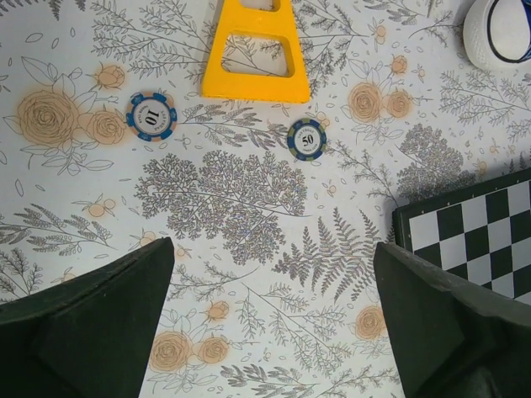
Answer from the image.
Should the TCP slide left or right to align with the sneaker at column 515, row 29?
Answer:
Right
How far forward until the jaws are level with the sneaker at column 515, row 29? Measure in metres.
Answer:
Roughly 0.290 metres
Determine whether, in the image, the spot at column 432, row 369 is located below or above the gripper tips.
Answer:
Below
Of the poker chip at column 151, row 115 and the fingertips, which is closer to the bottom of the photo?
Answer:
The fingertips
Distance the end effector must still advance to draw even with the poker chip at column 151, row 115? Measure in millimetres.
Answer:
Roughly 165 millimetres
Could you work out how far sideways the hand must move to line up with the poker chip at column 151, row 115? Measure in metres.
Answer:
Left: 0.102 metres
